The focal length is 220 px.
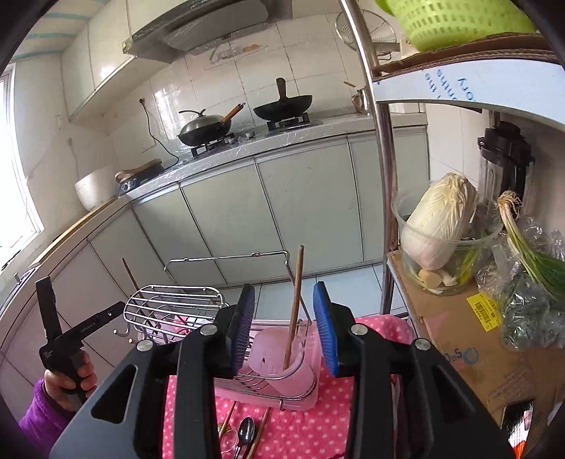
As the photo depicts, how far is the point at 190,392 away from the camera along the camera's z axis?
0.047m

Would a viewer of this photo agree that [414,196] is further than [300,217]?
No

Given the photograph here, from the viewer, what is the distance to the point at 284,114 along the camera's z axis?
38.47 inches

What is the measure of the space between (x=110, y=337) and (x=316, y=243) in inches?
45.25

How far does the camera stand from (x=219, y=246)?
113.0cm

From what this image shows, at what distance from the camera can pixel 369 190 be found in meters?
0.911

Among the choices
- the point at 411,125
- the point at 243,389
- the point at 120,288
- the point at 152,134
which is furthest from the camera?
the point at 152,134

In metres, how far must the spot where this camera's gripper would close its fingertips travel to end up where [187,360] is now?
0.078

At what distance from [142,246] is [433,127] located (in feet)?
5.279

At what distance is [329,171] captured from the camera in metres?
0.886

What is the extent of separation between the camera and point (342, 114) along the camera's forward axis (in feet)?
4.021

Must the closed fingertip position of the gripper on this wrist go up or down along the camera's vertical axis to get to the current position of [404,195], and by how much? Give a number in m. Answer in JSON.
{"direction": "up", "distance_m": 0.114}

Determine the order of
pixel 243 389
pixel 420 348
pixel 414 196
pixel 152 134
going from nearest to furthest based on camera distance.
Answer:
1. pixel 420 348
2. pixel 243 389
3. pixel 414 196
4. pixel 152 134

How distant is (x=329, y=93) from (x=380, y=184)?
741mm

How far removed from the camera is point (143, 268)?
1.061 meters

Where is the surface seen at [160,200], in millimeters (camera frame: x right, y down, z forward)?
(-645, -171, 1001)

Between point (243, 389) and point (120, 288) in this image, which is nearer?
point (243, 389)

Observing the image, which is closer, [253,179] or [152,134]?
[253,179]

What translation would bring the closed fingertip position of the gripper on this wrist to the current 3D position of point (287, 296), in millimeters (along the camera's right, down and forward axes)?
(19, 313, 1032)

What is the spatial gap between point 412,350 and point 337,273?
118.2 cm

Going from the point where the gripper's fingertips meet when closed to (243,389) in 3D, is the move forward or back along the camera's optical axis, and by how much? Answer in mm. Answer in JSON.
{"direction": "forward", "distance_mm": 157}

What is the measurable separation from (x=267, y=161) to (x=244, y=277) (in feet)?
2.247

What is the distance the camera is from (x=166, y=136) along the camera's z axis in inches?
53.20

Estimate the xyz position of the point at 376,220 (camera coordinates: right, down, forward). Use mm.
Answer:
(454, -57, 992)

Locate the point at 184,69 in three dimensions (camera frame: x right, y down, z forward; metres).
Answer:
(-0.698, -1.148, 1.086)

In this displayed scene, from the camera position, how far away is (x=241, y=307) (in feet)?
0.324

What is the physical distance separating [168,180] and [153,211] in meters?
0.229
